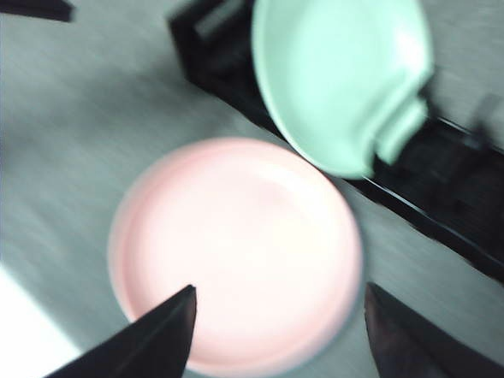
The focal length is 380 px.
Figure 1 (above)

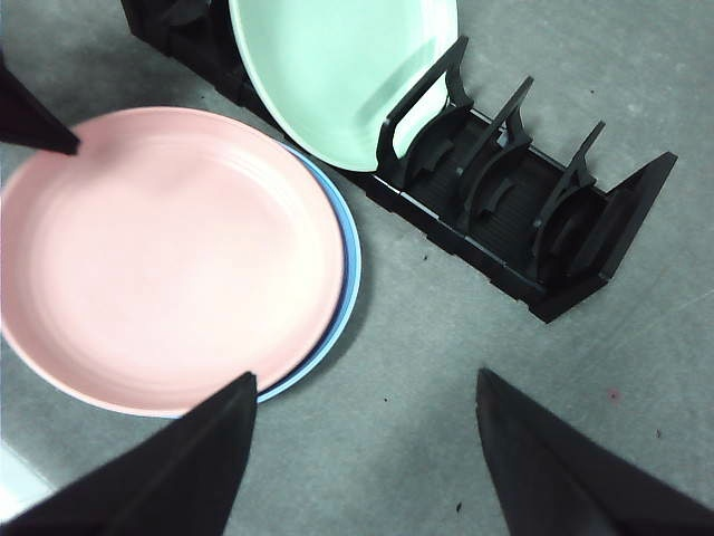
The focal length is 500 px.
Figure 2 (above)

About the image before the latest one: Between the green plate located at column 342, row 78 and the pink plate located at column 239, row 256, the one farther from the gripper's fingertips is the green plate.
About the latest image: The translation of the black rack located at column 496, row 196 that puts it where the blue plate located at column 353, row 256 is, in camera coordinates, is 10.8 centimeters left, 4.7 centimeters down and 4.7 centimeters back.
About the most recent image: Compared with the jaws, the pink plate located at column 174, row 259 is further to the left in the image.
